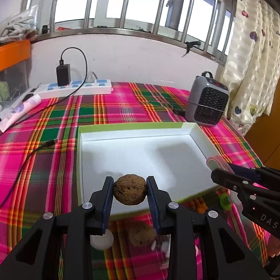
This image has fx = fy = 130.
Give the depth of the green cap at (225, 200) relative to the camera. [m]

approx. 0.180m

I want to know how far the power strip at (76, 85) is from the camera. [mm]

approx. 350mm

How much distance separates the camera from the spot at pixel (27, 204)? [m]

approx. 0.117m

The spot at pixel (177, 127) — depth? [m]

approx. 0.271m

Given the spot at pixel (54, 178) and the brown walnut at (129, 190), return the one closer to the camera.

the brown walnut at (129, 190)

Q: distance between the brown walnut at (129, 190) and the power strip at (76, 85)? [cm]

approx. 37.4cm

